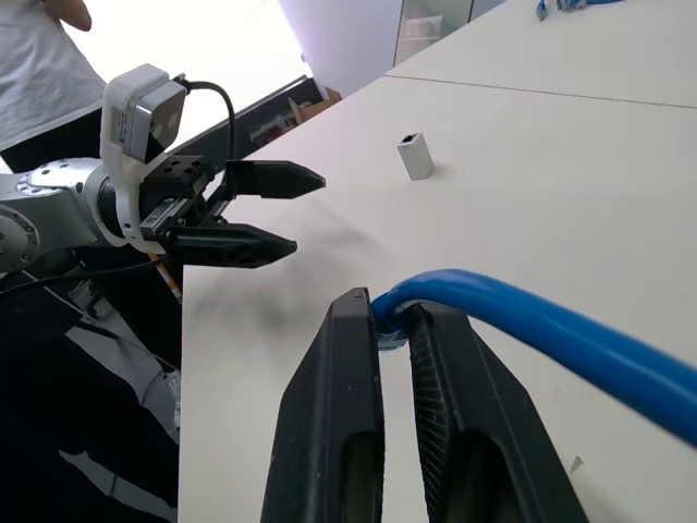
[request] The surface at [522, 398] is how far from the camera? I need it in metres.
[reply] 0.066m
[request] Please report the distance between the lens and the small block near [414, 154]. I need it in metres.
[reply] 0.354m
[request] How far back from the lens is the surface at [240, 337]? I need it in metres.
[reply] 0.302m
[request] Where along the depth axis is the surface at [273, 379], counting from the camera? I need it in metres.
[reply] 0.255m
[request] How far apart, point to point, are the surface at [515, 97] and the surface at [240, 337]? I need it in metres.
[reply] 0.330m
